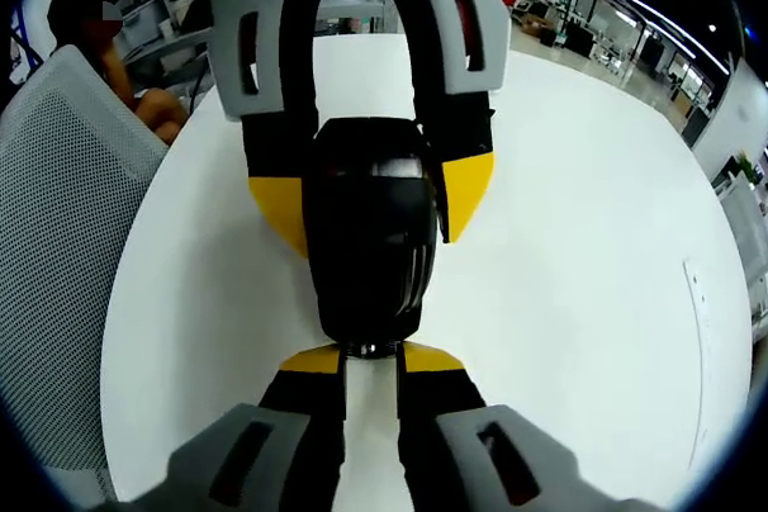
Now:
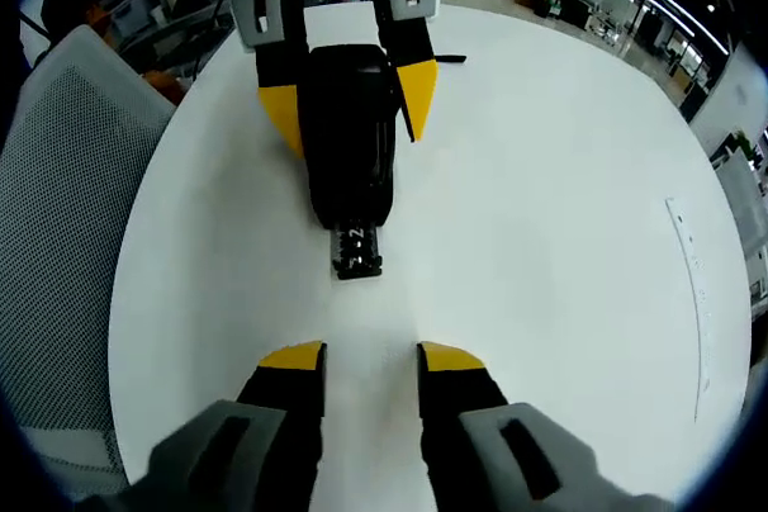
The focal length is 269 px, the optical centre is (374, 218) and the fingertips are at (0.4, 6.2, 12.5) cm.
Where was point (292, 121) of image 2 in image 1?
[295, 224]
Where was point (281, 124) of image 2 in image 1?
[281, 225]
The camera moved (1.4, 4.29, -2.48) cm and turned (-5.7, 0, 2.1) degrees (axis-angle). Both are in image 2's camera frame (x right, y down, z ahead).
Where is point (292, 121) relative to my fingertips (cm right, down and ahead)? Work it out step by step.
In image 1: (295, 224)
Lens distortion: too large to triangulate
Estimated depth: about 13.1 cm
Right of the camera: about -4.3 cm
Down from the camera: about -5.2 cm
From the fingertips = (right, down, depth) - fingertips = (-4.3, -5.2, 13.1) - (0.4, 6.2, 12.5) = (-4.7, -11.4, 0.6) cm
If I closed now, would that point be between the fingertips? no
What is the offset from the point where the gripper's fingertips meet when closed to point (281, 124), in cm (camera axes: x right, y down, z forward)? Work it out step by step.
In image 1: (281, 225)
Lens distortion: too large to triangulate
Estimated depth: about 13.2 cm
Right of the camera: about -4.9 cm
Down from the camera: about -5.1 cm
From the fingertips = (right, down, depth) - fingertips = (-4.9, -5.1, 13.2) - (0.4, 6.2, 12.5) = (-5.3, -11.3, 0.7) cm
If I closed now, would that point be between the fingertips? no
